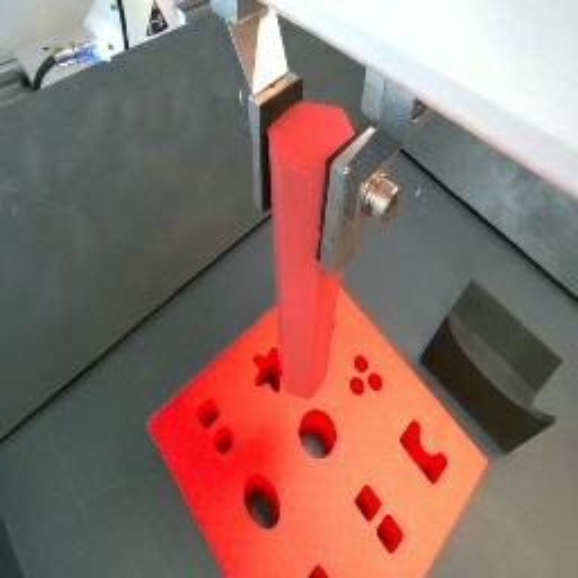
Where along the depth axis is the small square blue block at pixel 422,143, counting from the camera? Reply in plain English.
I can't find the small square blue block in this picture.
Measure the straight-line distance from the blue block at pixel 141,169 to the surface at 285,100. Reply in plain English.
No blue block in view, so I can't say.
